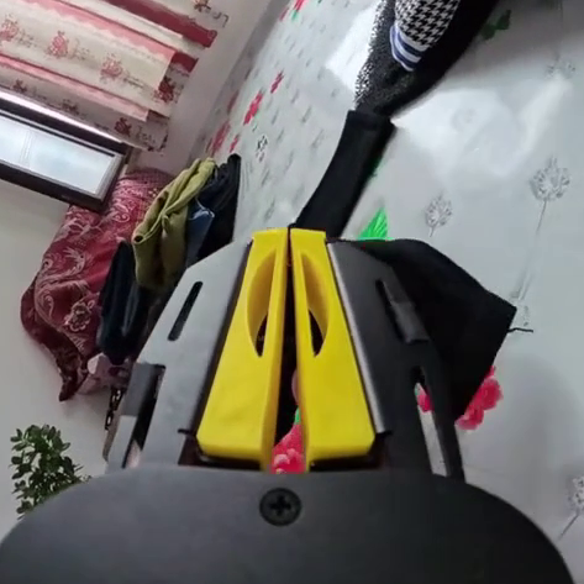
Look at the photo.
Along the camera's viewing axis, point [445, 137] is 1.2 feet out.
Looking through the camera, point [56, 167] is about 6.2 feet away.
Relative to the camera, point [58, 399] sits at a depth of 5.3 feet.
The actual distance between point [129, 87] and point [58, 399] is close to 6.0 feet.
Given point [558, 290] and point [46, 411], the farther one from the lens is point [46, 411].
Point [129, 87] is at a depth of 5.5 feet.
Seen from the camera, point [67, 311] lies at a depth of 5.0 feet.
